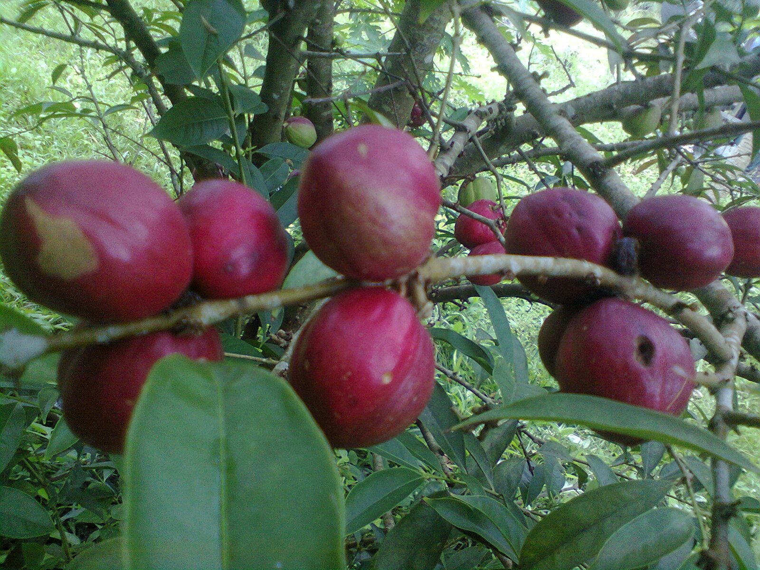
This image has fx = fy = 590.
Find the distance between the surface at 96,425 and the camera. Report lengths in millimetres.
120 millimetres.
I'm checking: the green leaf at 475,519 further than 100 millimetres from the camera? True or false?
True.
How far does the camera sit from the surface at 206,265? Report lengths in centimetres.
12.4 centimetres.
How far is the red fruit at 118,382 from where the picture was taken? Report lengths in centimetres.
11.7 centimetres.
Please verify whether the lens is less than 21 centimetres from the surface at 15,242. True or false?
True.
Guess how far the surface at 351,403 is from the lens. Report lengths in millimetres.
119 millimetres.
